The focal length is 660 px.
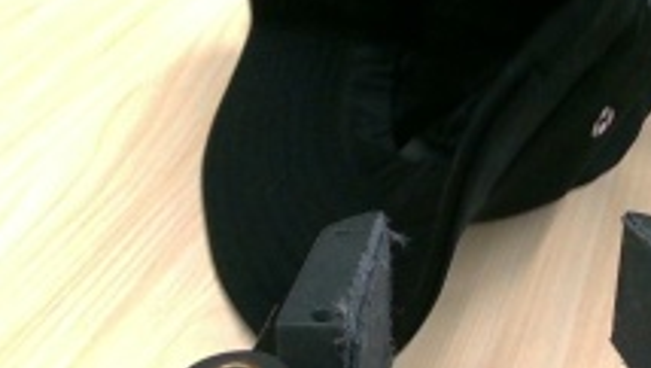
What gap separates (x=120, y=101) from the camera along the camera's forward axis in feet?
1.286

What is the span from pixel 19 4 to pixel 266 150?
0.226 metres

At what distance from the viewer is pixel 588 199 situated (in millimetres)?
314

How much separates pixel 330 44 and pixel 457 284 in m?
0.168

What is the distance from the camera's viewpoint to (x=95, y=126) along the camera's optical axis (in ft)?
1.245

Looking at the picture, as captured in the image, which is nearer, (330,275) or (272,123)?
(330,275)

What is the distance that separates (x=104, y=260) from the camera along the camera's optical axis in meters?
0.314

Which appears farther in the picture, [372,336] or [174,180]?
[174,180]

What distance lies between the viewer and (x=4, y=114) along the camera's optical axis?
1.284ft

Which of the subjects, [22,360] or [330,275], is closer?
[330,275]

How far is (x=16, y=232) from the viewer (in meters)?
0.329

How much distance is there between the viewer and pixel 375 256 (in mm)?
91

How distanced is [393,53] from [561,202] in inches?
5.04

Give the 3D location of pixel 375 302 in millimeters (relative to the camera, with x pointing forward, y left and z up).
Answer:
(88, -7, -16)

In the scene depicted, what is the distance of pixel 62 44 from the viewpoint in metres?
0.436

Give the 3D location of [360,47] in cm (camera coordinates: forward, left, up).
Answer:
(38.1, -2.1, 7.7)

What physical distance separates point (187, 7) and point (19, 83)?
0.361ft

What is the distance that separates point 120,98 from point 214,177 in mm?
93

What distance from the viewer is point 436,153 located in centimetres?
33.3

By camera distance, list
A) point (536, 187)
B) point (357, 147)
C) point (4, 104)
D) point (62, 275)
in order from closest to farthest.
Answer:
point (536, 187), point (62, 275), point (357, 147), point (4, 104)

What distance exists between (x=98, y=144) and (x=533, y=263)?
23.0 centimetres

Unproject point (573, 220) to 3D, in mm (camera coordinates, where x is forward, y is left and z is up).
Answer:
(305, -120, -17)

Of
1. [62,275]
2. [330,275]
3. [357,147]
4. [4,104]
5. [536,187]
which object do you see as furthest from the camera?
[4,104]
